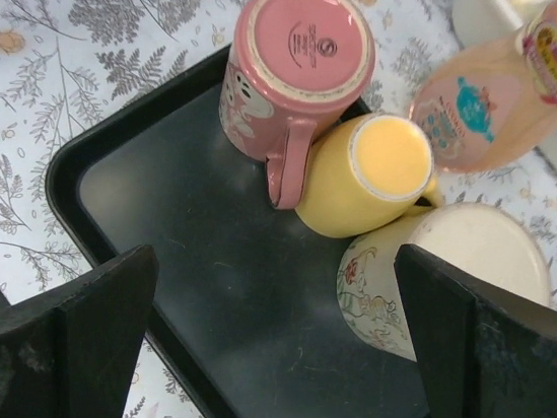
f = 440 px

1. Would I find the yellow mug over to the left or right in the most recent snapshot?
Right
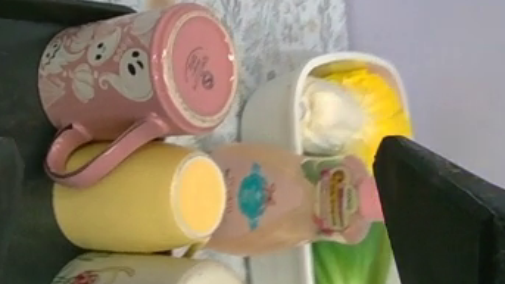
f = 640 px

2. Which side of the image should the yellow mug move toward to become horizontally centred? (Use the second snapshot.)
Right
